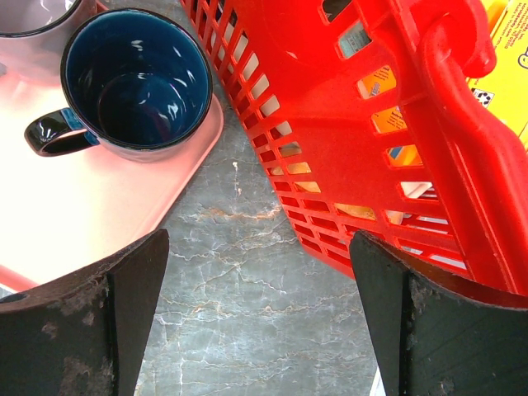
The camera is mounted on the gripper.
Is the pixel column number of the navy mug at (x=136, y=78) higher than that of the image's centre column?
no
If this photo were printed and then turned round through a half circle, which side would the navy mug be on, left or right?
right
